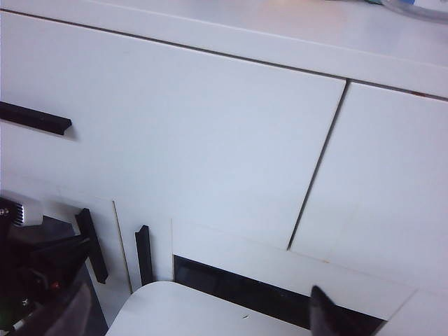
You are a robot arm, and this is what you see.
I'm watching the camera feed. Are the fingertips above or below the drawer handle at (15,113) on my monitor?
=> below
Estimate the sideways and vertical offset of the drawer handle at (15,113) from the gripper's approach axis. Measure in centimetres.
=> left: 19.1 cm / down: 3.0 cm
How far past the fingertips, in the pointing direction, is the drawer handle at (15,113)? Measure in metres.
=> 0.209 m
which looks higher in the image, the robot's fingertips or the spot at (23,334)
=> the robot's fingertips
